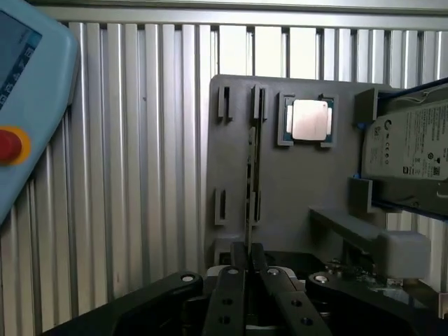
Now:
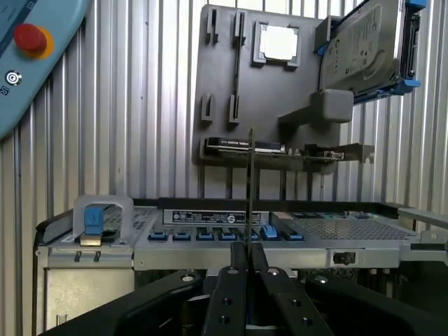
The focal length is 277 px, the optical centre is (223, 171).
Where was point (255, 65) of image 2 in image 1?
[280, 147]
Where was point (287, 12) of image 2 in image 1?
[317, 77]
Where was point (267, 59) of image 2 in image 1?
[294, 141]
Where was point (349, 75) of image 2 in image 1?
[410, 178]
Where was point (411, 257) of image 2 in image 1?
out of view
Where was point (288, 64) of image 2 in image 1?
[322, 145]
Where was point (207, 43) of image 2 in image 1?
[219, 122]
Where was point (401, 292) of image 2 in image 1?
out of view
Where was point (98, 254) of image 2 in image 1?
out of view
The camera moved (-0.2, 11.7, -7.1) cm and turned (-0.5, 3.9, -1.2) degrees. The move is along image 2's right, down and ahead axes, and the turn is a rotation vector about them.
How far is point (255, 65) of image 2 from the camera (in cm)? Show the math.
Same point in image 1: (280, 147)
Lens distortion: small
Corrected for the turn = (280, 147) rotated by (0.5, -3.9, 1.2) degrees = (261, 146)
Shift in y = 146 - 65 = 81 px
Pixels from centre = 146 - 171 = -25 px
Depth = (focal length · move down - pixels from centre · move ahead) / shift = (277 · 11.7 - (-25) · (-7.1)) / 81 = (3240.9 - 177.5) / 81 = 3063.4 / 81 = 37.8 cm
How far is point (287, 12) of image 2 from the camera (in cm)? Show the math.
Same point in image 1: (317, 77)
Lens distortion: small
Corrected for the turn = (317, 77) rotated by (0.5, -3.9, 1.2) degrees = (299, 78)
Shift in y = 78 - 12 = 66 px
Pixels from centre = 78 - 171 = -93 px
Depth = (focal length · move down - pixels from centre · move ahead) / shift = (277 · 11.7 - (-93) · (-7.1)) / 66 = (3240.9 - 660.3) / 66 = 2580.6 / 66 = 39.1 cm
